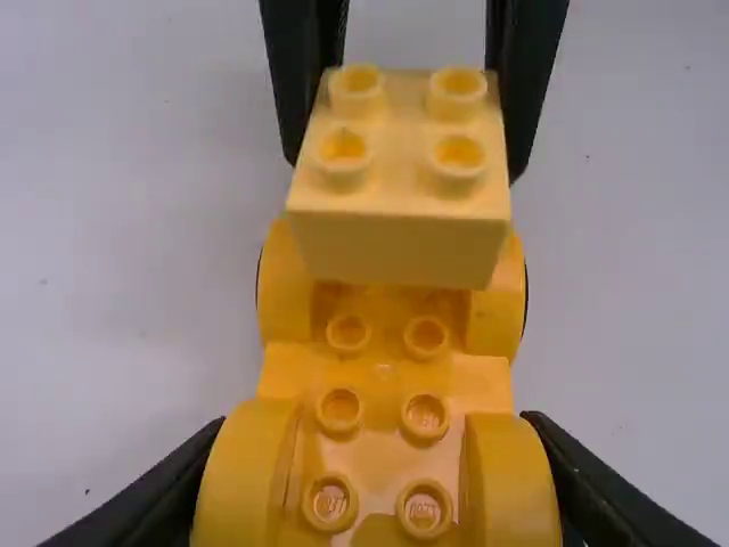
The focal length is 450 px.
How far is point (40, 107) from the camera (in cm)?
17.0
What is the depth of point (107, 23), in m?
0.206
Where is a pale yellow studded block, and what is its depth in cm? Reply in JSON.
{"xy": [399, 202], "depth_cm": 6.5}
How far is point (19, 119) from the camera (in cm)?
16.6
